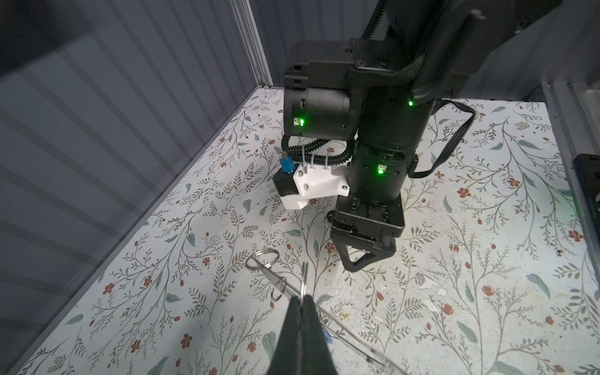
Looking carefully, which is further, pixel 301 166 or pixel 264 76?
pixel 264 76

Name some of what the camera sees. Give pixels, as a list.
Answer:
- thin wire keyring (305, 279)

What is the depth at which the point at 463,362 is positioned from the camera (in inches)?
9.20

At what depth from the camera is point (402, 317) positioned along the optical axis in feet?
0.88

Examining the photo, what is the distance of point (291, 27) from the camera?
58.3 cm

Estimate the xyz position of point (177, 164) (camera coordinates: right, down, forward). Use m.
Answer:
(-0.313, -0.055, 0.539)

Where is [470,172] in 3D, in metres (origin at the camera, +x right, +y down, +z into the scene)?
(0.295, -0.024, 0.366)

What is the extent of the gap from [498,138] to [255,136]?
512 mm

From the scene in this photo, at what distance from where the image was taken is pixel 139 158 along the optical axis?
45.6cm

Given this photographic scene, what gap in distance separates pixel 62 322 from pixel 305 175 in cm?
47.6

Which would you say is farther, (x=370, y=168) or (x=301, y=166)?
(x=301, y=166)

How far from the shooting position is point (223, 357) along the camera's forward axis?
0.28m

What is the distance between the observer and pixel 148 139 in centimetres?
46.4

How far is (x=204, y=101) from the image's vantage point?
1.859ft

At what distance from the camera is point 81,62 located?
346 millimetres

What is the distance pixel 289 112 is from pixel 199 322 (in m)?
0.32

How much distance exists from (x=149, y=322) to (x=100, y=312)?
0.339ft

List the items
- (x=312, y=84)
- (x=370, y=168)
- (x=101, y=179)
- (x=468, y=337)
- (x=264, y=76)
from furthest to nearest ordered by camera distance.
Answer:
1. (x=264, y=76)
2. (x=101, y=179)
3. (x=468, y=337)
4. (x=370, y=168)
5. (x=312, y=84)
